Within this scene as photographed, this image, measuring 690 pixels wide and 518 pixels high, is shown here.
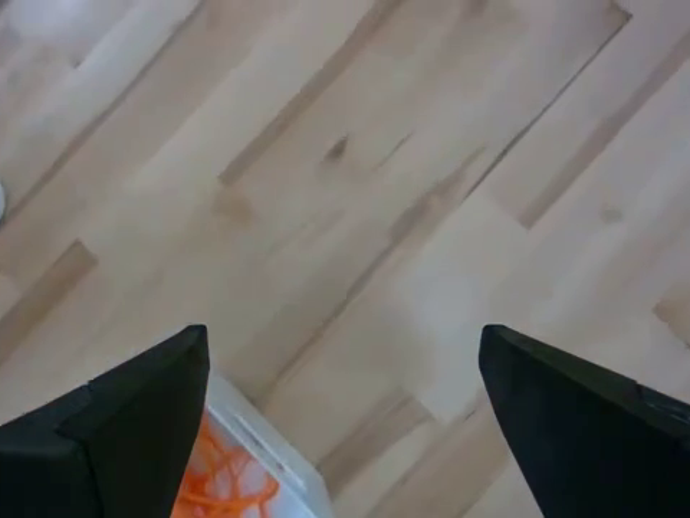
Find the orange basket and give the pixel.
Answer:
(250, 468)

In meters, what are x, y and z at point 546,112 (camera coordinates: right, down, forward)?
(0.132, -0.096, 0.318)

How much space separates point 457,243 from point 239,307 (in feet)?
0.49

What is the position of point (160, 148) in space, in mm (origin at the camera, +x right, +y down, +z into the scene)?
(-127, -76, 310)

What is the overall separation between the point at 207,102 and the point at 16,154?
141 mm

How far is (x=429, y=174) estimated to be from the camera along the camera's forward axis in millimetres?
313

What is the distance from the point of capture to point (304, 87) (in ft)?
1.04

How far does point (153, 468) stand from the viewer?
74 millimetres

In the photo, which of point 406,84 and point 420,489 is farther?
point 406,84

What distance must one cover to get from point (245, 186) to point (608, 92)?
0.812 ft

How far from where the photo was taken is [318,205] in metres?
0.31

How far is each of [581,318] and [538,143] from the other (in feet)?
0.38

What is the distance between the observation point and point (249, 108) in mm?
314

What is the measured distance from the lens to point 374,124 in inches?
12.41

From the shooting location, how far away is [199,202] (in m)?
0.31

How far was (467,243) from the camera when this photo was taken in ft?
1.01
